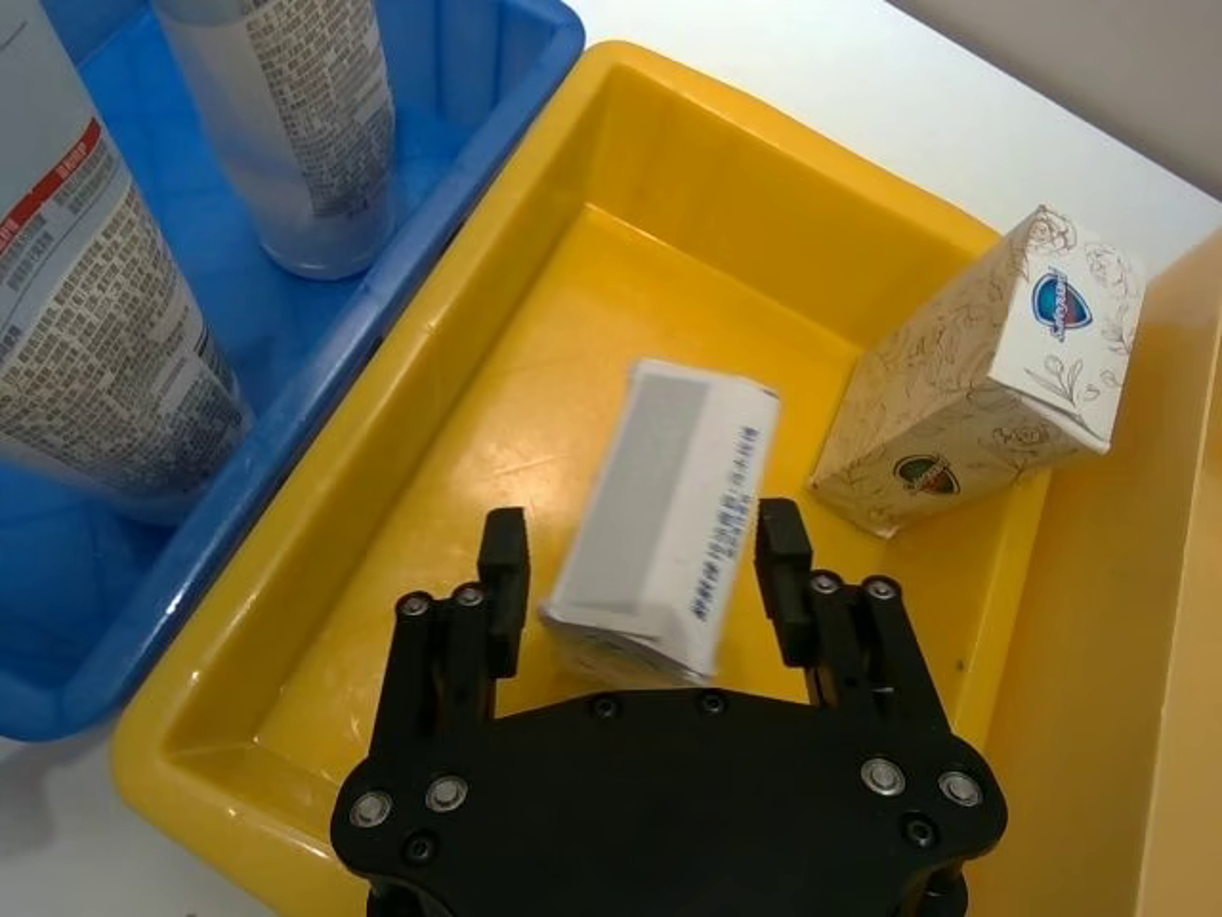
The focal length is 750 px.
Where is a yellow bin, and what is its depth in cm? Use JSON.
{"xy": [631, 287], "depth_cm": 27.6}
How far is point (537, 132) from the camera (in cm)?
21.3
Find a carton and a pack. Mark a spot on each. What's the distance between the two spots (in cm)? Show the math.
Carton: at (984, 392), depth ≈ 18.0 cm
Pack: at (669, 501), depth ≈ 16.2 cm
Difference in the image plane ≈ 8.1 cm
Depth difference = 18.0 - 16.2 = 1.8 cm
Total distance = √(difference in the image plane² + depth difference²) = √(8.1² + 1.8²) = 8.3 cm
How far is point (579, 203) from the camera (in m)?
0.274
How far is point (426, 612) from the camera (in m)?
0.151
